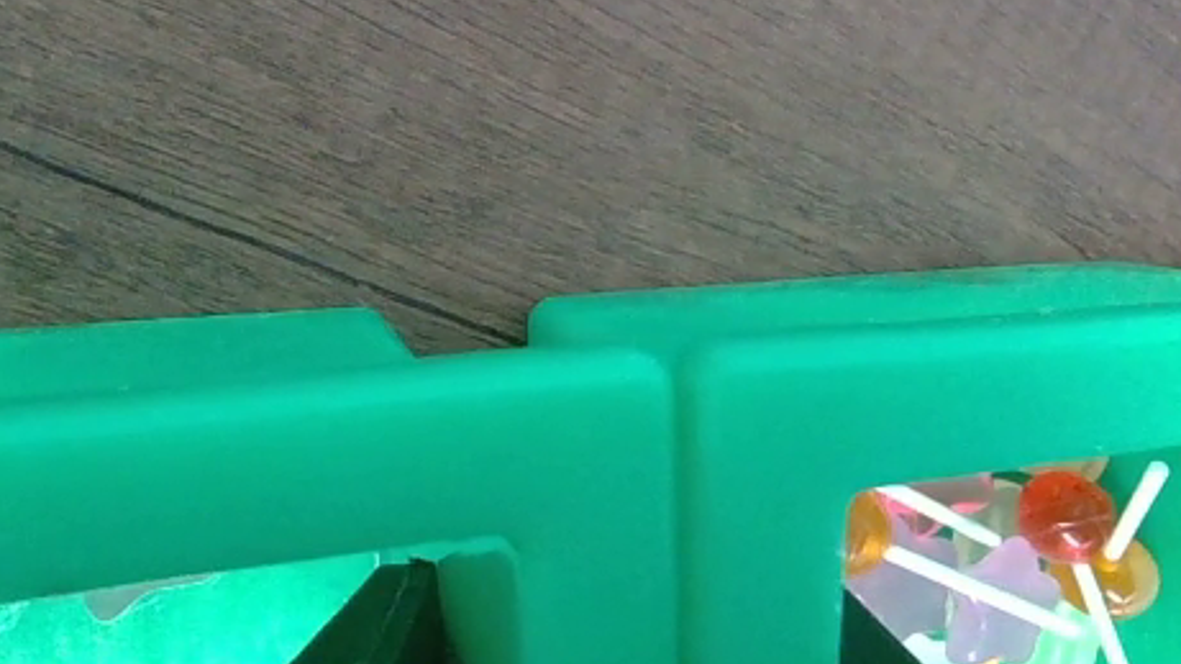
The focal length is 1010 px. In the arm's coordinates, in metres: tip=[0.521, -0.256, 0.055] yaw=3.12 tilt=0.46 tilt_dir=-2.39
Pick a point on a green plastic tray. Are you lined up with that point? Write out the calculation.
Green plastic tray: pixel (626, 488)
Going straight down, the gripper lands at: (606, 620)
Error right in the picture ≈ -0.011 m
Error up in the picture ≈ 0.025 m
Picture right, in the arm's axes = (cos(yaw), sin(yaw)) = (cos(3.12), sin(3.12)) = (-1.000, 0.022)
Picture up, in the arm's axes = (-sin(yaw), cos(yaw)) = (-0.022, -1.000)
Move = error right × picture right + error up × picture up = -0.011 × (-1.000, 0.022) + 0.025 × (-0.022, -1.000) = (0.010, -0.025) m
New position = tip + move = (0.521, -0.256) + (0.010, -0.025) = (0.531, -0.281) m
Distance to move = √(0.010² + (-0.025)²) = 0.027 m
Lined up (within 0.02 m)? 0.027 ≥ 0.02, so no
